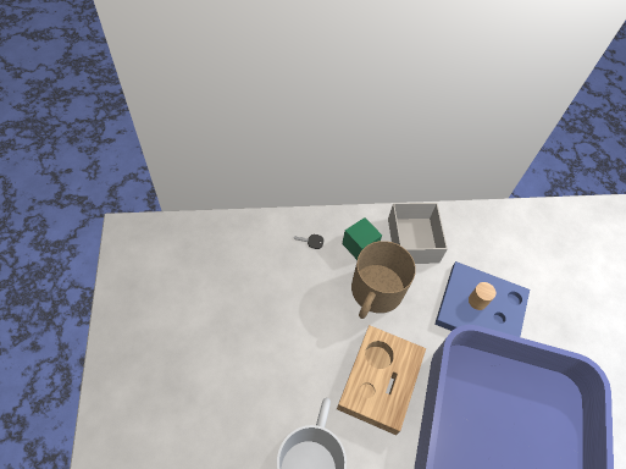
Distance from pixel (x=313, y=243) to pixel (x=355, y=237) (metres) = 0.071
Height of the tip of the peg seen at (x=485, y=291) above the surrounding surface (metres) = 0.033
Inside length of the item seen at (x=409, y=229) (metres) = 0.080
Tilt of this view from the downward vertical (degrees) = 32
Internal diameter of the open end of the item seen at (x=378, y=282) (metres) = 0.079
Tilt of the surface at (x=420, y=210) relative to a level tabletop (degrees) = 89
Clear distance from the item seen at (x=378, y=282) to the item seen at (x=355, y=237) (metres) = 0.011
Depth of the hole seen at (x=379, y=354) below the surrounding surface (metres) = 0.022
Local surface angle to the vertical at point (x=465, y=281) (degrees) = 90
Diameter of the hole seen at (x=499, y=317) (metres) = 0.018
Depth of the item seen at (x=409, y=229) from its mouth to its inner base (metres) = 0.041
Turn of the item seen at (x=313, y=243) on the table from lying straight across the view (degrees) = 11
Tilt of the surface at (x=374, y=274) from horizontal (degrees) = 0
